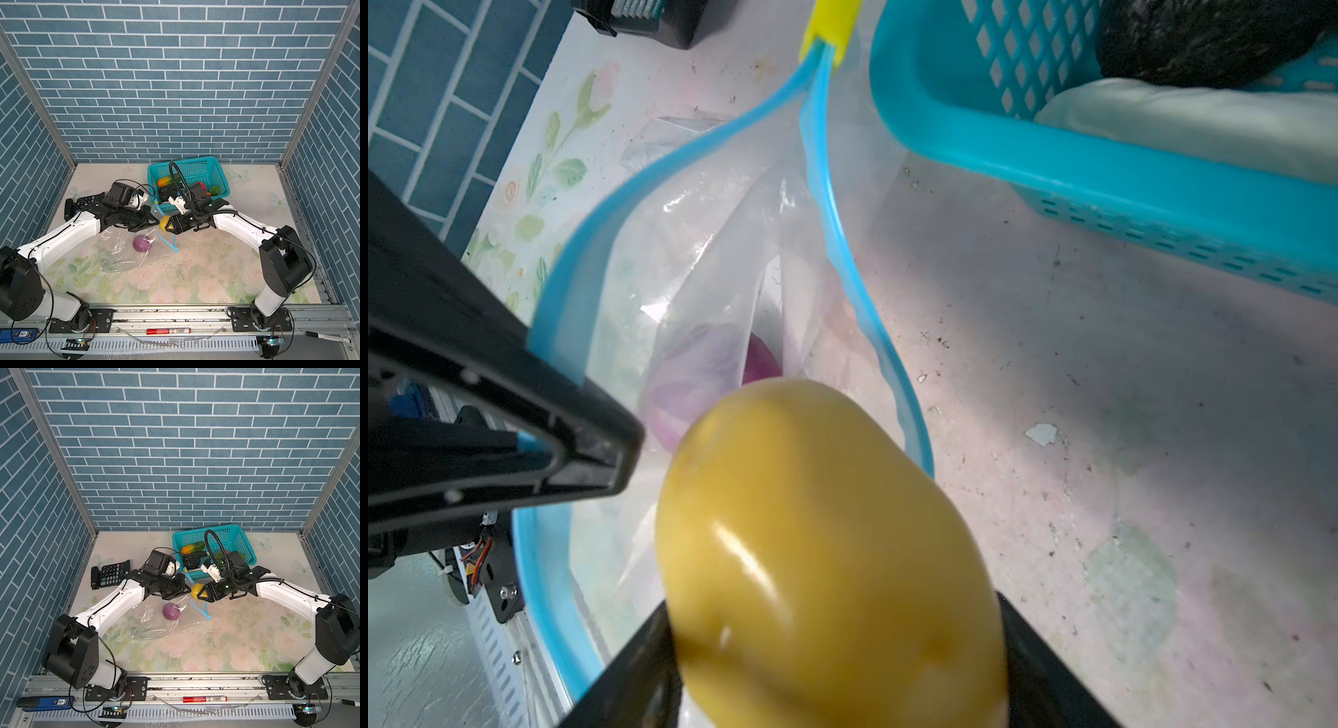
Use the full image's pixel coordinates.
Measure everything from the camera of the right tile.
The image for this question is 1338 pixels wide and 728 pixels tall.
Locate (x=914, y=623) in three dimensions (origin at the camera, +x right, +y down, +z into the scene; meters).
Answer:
(0.010, 0.041, 0.068)

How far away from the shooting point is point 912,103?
12.1 cm

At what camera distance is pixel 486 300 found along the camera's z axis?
72 millimetres

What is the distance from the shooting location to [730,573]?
69 millimetres

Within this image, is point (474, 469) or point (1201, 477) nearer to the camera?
point (474, 469)

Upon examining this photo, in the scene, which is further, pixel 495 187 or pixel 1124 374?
pixel 495 187

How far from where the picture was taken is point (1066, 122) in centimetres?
16.4

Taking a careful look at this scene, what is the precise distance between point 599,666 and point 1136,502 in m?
0.196

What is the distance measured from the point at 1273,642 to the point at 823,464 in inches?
7.43

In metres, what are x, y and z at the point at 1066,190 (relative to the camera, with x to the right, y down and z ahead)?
(0.050, -0.038, 0.102)

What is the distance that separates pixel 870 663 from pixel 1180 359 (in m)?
0.176

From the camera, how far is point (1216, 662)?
0.157 metres

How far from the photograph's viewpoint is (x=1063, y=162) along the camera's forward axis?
10.3cm

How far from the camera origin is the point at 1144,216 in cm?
9.6

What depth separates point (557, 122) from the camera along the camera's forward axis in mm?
401

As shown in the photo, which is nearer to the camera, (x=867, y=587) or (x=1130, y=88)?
(x=867, y=587)

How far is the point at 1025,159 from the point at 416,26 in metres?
0.590
